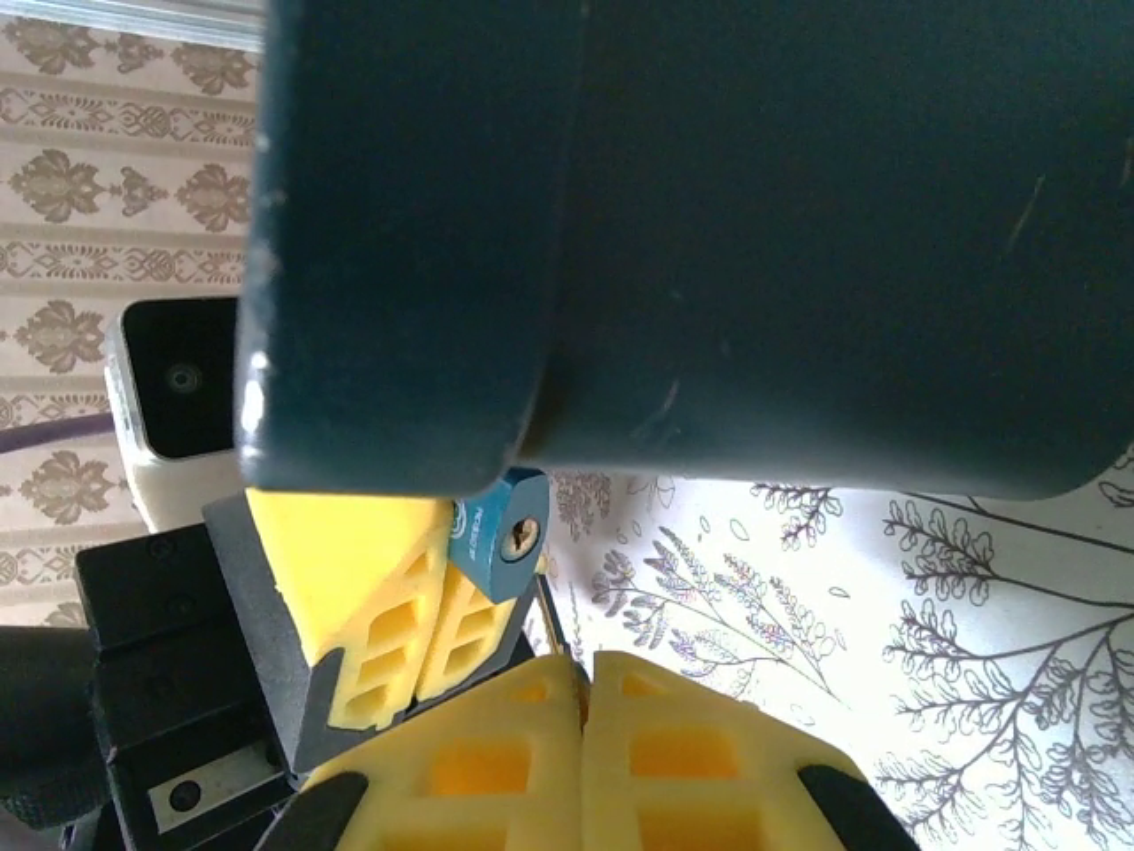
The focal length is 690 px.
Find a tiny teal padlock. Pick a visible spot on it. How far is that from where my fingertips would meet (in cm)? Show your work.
Where the fingertips would meet: pixel (580, 688), depth ≈ 9.3 cm
Tiny teal padlock: pixel (498, 532), depth ≈ 11.1 cm
Ahead = object depth - fingertip depth = 11.1 - 9.3 = 1.8 cm
Right of the fingertips ≈ -1.3 cm
Down from the fingertips ≈ -1.8 cm
Straight-line distance = sqrt(ahead^2 + right^2 + down^2) = sqrt(1.8^2 + (-1.3)^2 + (-1.8)^2) = 2.9 cm
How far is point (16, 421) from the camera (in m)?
0.630
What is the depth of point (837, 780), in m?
0.060
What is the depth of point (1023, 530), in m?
0.087
